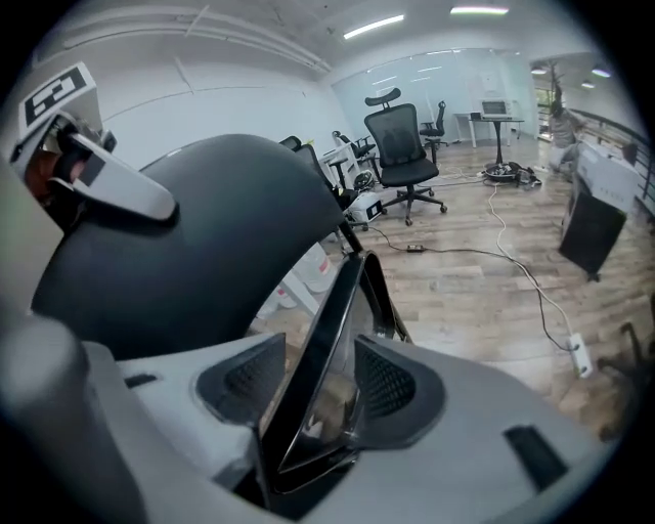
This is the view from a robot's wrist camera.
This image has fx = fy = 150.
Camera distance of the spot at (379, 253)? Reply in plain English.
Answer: The range from the camera to the spot at (379, 253) is 124.6 centimetres.
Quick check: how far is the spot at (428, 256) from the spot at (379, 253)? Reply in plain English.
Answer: Straight-line distance, the spot at (428, 256) to the spot at (379, 253): 39.0 centimetres.
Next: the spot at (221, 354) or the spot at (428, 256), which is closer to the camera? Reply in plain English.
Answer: Of the two, the spot at (221, 354) and the spot at (428, 256), the one nearest the camera is the spot at (221, 354).
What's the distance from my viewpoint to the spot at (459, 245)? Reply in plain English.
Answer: Along the camera's viewing axis, the spot at (459, 245) is 91.5 centimetres out.
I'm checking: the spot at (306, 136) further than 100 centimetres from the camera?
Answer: yes
